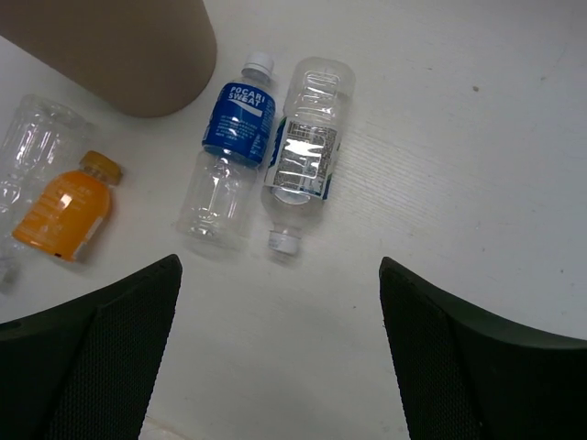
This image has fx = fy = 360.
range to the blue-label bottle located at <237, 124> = 35.4 cm
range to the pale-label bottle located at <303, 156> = 34.3 cm
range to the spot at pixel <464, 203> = 38.8 cm
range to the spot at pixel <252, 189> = 41.0 cm
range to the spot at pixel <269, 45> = 42.7 cm
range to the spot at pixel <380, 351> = 37.9 cm
